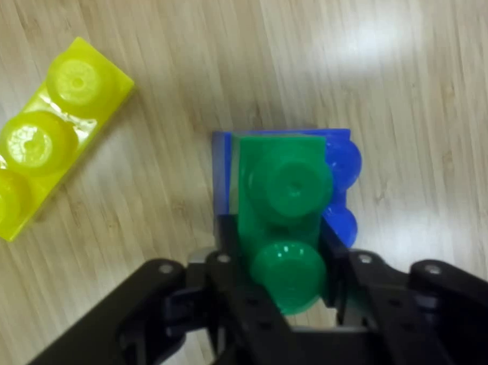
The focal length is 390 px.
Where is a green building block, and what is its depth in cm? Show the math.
Pixel: (288, 184)
Opposite edges: (237, 225), (320, 224)
Apparent size = sqrt((320 - 237)**2 + (225 - 224)**2) = 83 px
Physical size ~ 2.9 cm
Depth = focal length * physical size / apparent size = 390 * 2.9 / 83 = 13.6 cm
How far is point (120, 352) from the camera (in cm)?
8.8
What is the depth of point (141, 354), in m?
0.10
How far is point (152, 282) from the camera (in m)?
0.11
